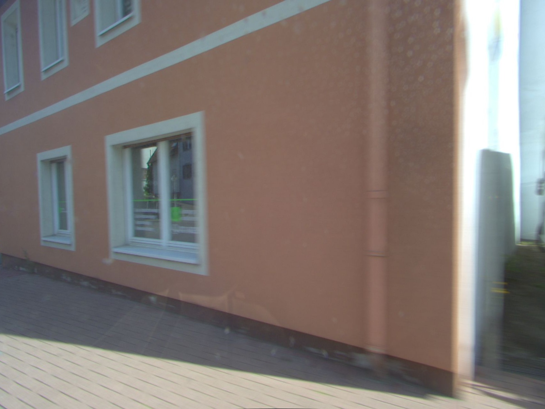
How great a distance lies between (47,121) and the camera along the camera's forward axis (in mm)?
6241

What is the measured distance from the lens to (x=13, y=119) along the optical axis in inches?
289

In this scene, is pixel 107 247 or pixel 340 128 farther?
pixel 107 247

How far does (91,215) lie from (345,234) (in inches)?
171

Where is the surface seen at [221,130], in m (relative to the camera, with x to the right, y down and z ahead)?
(-0.52, -0.73, 3.46)

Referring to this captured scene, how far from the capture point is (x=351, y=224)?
2.62m

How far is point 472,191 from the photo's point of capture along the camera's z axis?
6220 mm

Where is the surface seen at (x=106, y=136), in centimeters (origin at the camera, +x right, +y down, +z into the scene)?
(-241, -95, 490)

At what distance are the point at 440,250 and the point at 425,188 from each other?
38.6 inches

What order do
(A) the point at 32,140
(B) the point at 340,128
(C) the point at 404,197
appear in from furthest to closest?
(A) the point at 32,140
(C) the point at 404,197
(B) the point at 340,128

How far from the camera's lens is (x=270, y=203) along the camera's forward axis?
311 centimetres

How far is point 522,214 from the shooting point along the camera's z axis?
2745 mm

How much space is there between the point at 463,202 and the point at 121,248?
5451 millimetres

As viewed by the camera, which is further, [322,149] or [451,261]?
[451,261]

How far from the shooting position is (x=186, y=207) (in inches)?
151

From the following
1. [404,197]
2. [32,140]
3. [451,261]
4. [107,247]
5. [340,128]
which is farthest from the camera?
[32,140]

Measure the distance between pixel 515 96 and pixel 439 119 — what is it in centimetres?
152

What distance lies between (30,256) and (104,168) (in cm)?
324

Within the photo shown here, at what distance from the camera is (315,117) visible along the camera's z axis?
110 inches

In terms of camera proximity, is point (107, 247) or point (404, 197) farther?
point (107, 247)

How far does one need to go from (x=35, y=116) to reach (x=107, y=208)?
9.23 ft

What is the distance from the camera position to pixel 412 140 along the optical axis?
277 cm

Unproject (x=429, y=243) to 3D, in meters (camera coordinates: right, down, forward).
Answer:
(1.84, 0.44, 3.90)
